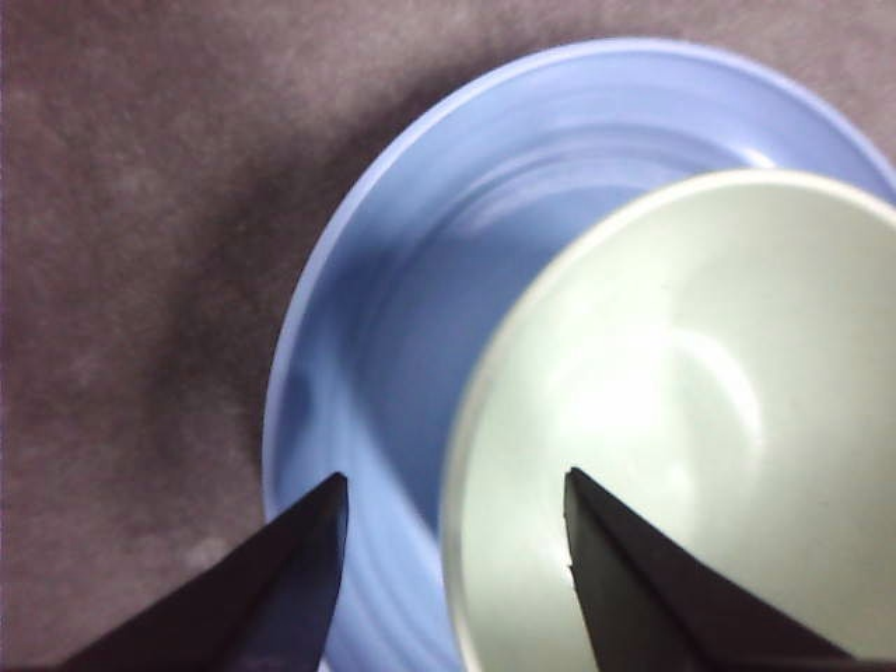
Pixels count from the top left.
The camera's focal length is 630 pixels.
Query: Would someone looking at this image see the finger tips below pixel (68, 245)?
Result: yes
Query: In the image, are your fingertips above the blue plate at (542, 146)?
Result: no
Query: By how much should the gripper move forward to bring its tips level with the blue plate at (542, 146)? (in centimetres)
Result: 6.7cm
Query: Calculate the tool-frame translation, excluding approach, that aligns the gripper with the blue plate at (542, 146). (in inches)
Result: right by 0.8in and up by 2.3in
